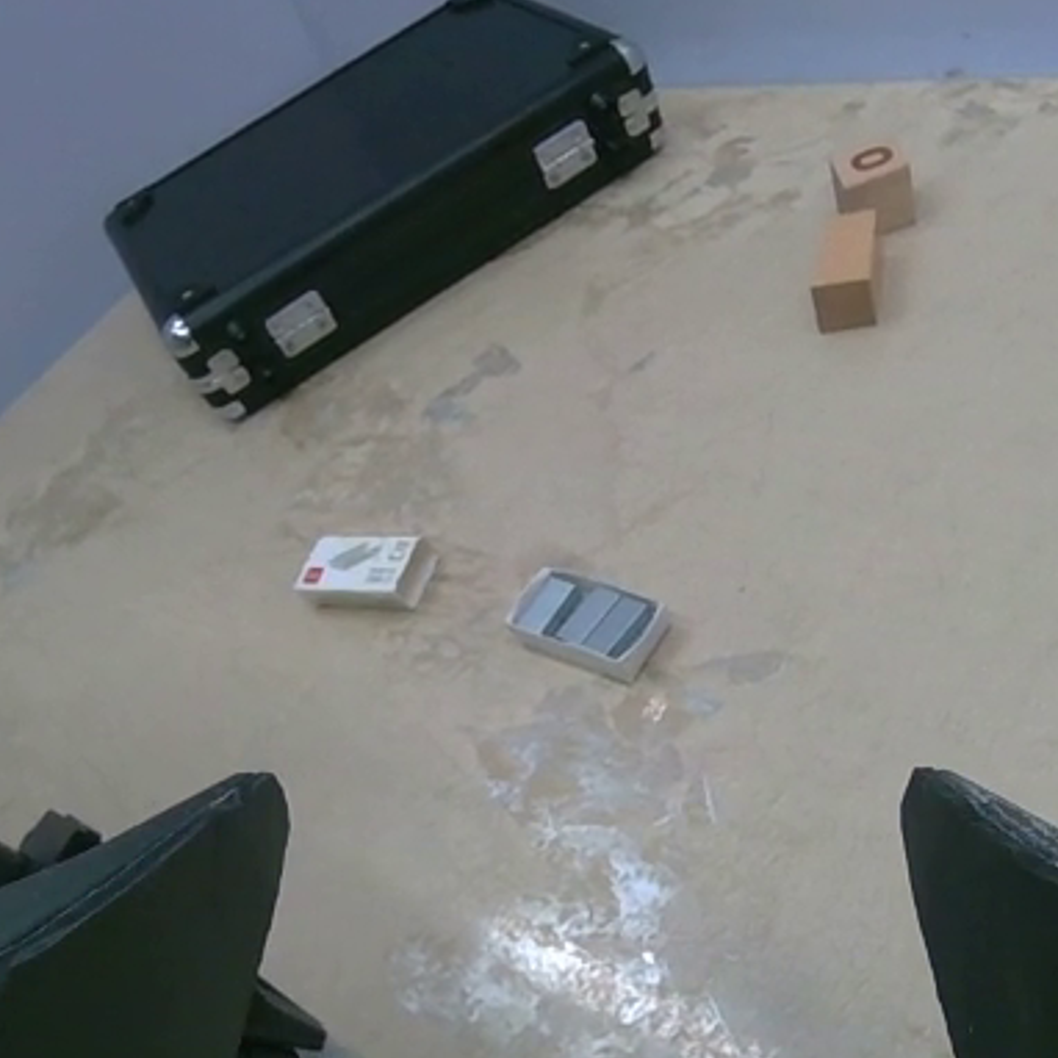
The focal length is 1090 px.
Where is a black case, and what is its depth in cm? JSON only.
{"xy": [494, 114], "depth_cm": 57.0}
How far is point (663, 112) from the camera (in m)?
0.642
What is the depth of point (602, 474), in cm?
46.7
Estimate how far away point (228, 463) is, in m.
0.570
